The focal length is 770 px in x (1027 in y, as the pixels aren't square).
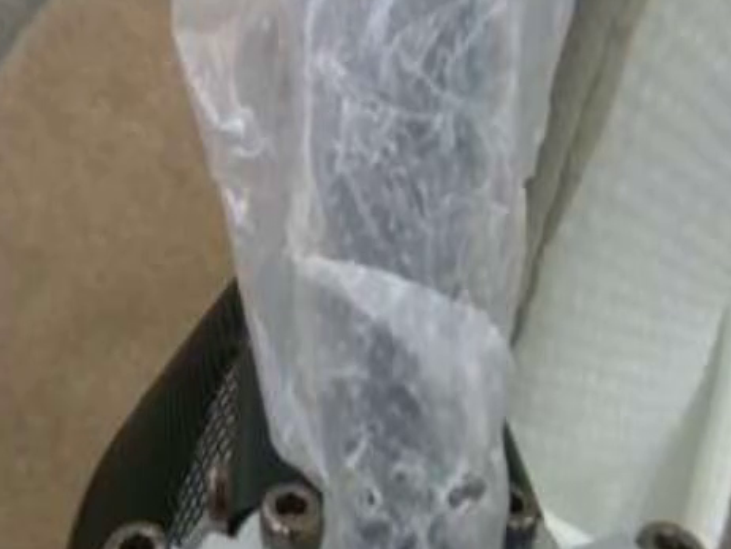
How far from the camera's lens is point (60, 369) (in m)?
0.416

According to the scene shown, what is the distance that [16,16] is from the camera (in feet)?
1.723

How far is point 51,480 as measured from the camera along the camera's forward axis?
15.14 inches

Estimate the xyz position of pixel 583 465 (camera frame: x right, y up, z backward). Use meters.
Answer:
(0.040, -0.027, -0.146)

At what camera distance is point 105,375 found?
0.424 metres

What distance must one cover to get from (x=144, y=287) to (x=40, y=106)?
0.127 m

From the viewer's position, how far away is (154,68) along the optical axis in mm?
548

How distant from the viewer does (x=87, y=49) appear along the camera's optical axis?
0.534 metres

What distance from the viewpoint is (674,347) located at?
0.491ft

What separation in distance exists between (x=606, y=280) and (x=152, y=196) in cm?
40.5

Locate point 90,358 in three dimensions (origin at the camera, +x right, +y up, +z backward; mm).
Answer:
(-158, -36, -425)

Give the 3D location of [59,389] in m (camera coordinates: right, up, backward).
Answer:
(-0.171, -0.048, -0.409)

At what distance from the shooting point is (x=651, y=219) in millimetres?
135

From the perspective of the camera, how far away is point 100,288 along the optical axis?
449 millimetres
